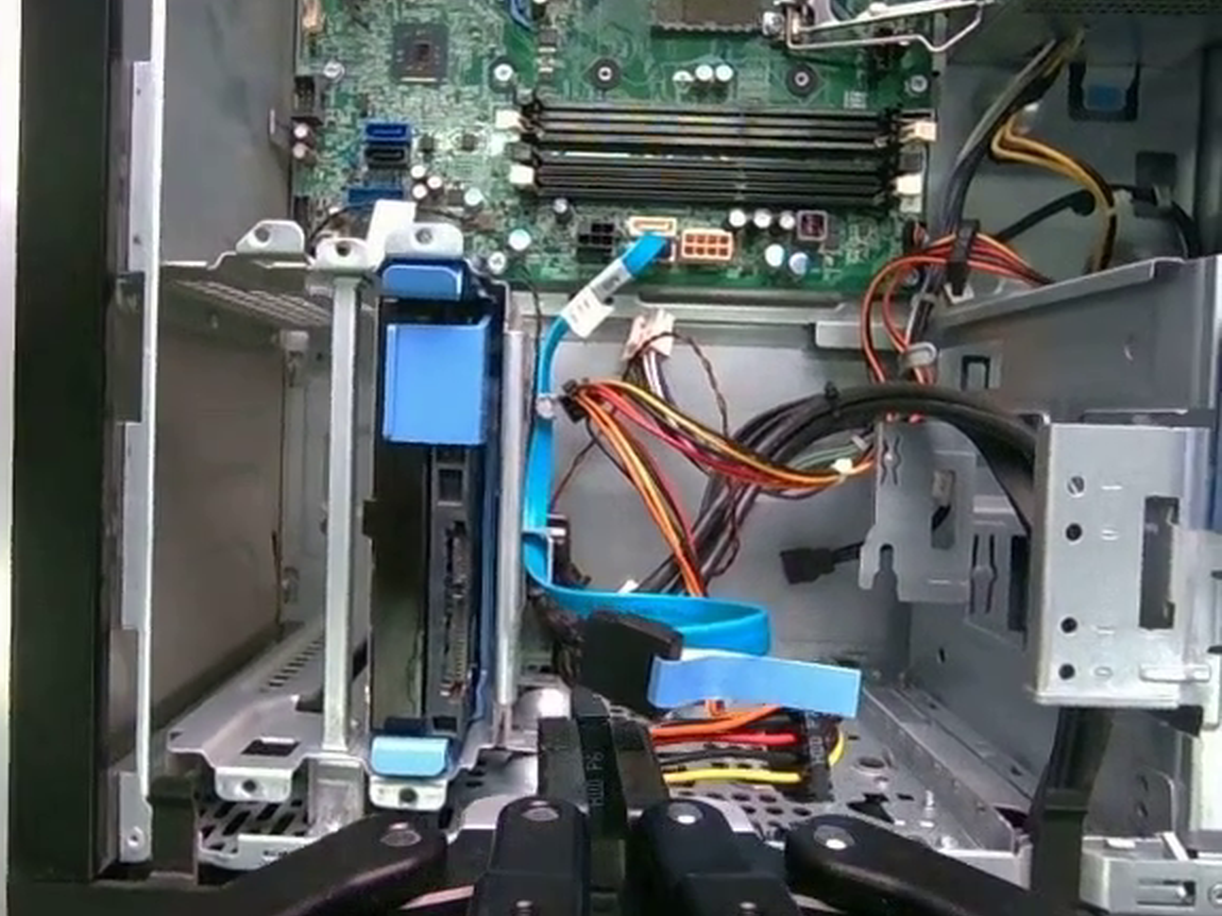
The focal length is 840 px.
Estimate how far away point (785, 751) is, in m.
0.17
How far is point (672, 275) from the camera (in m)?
0.33
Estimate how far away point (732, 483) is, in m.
0.28
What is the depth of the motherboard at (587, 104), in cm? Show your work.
Actual span ≈ 24.5 cm
Edge pixels: (296, 104), (929, 104)
Apparent span = 929 − 296 = 633 px
Distance = focal length × actual span ÷ apparent span = 840 × 24.5 ÷ 633 = 32.5 cm
